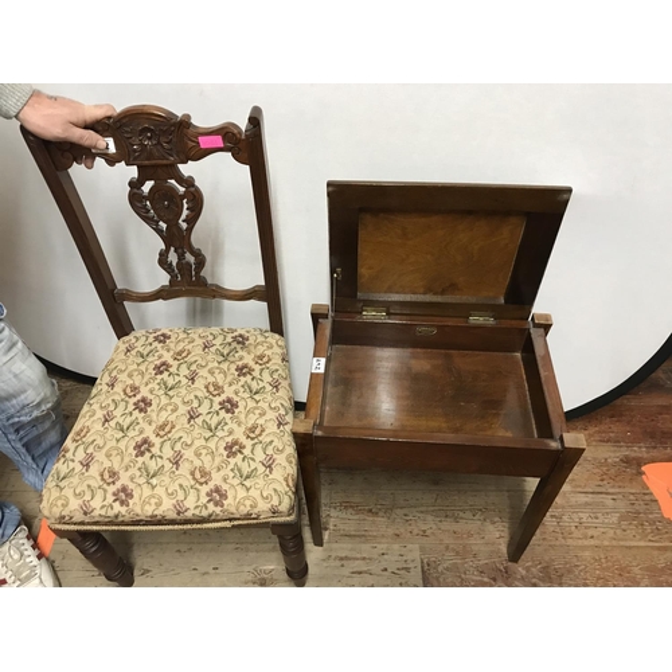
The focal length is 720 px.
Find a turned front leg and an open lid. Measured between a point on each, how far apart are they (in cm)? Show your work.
Turned front leg: at (101, 555), depth ≈ 140.8 cm
Open lid: at (440, 246), depth ≈ 135.5 cm
Gap across the image ≈ 89.2 cm
Depth gap = 140.8 − 135.5 = 5.3 cm
Total distance = √(gap across the image² + depth gap²) = √(89.2² + 5.3²) = 89.4 cm
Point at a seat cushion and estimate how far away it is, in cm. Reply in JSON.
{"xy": [182, 436], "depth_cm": 131.1}
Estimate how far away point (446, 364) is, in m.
1.455
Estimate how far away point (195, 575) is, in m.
1.575
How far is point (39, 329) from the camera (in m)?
1.786
